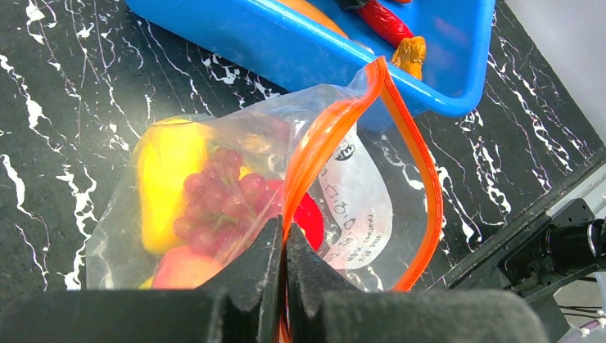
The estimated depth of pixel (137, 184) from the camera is 12.4 inches.
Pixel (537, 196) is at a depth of 19.9 inches.
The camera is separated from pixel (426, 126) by 18.6 inches.
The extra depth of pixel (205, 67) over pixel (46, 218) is 3.9 inches.
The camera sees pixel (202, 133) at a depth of 11.7 inches.
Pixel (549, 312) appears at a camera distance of 17.4 inches.
